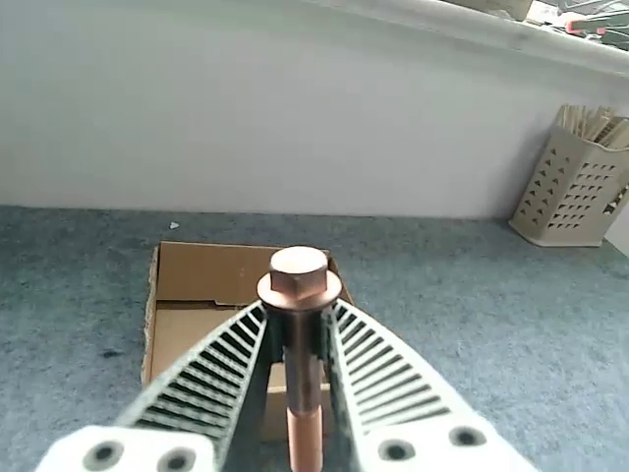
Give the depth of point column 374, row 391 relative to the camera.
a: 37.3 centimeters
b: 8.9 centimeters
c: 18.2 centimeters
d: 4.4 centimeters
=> b
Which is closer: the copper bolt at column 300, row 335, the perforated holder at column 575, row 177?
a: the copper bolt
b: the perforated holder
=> a
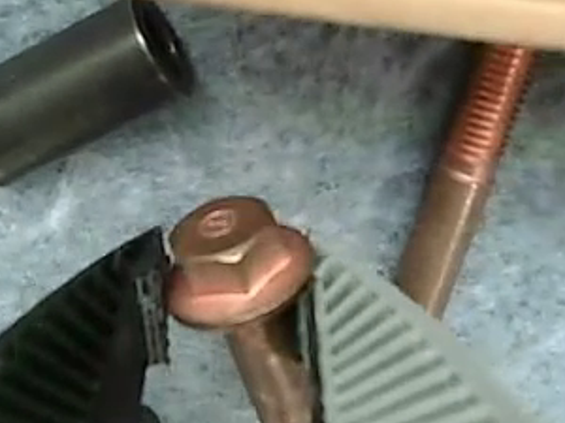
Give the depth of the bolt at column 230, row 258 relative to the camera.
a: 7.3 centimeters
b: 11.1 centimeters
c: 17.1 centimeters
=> b
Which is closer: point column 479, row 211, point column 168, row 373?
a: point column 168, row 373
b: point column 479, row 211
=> b
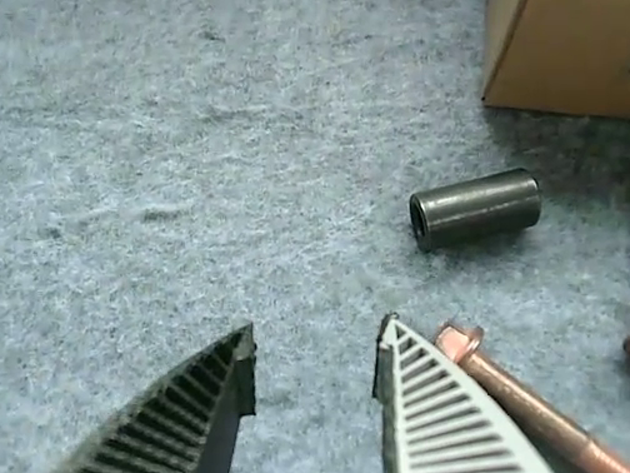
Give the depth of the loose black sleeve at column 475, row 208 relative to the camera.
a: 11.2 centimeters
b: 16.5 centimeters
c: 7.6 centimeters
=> b
